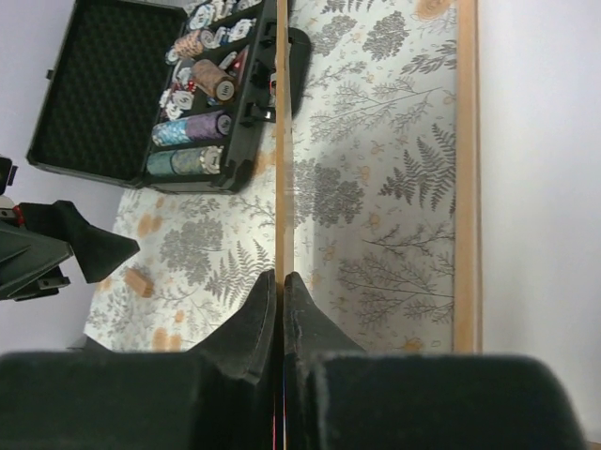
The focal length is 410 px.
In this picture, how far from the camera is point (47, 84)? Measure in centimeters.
73.3

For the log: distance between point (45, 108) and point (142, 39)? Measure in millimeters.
206

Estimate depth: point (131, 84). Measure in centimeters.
69.9

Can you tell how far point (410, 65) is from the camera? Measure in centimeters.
45.4

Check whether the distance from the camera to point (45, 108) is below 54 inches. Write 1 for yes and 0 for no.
1

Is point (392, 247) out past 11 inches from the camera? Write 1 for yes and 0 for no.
1

